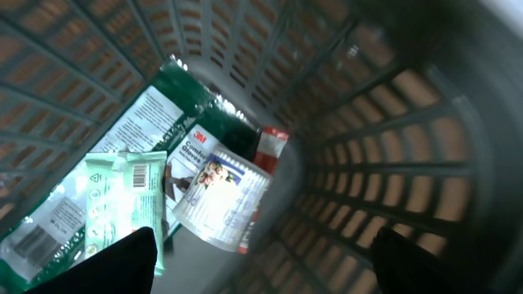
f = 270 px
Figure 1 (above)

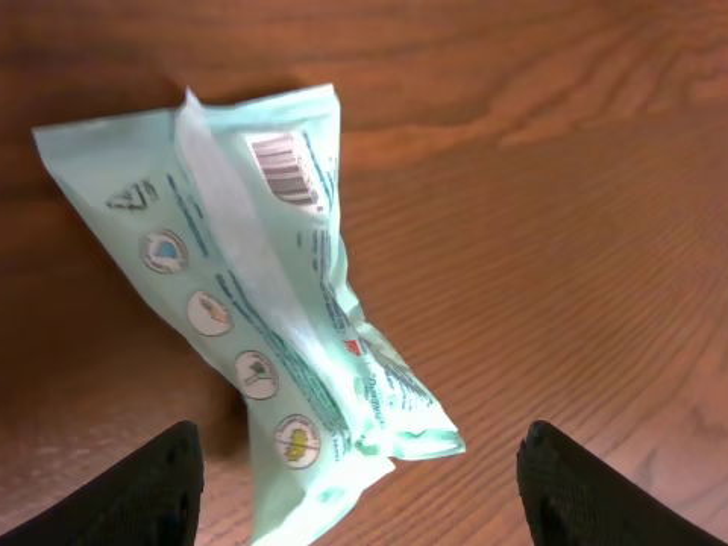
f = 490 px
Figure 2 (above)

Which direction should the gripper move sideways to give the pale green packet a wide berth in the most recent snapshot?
Right
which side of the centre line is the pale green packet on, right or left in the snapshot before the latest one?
Left
